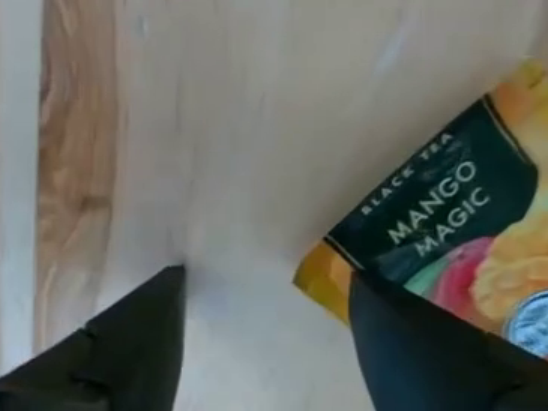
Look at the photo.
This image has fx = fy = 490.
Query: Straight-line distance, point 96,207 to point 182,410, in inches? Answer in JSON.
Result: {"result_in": 2.1}
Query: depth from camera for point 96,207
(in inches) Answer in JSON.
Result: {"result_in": 3.7}
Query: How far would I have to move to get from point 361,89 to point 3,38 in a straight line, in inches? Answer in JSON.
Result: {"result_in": 2.6}
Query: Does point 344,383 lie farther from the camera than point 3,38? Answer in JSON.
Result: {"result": true}
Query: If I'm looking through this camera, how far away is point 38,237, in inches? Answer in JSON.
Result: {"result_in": 3.5}
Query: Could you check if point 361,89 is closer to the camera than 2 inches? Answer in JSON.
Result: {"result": false}
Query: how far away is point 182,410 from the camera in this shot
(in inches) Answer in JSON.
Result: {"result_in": 4.5}
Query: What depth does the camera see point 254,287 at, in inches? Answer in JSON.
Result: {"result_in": 4.2}
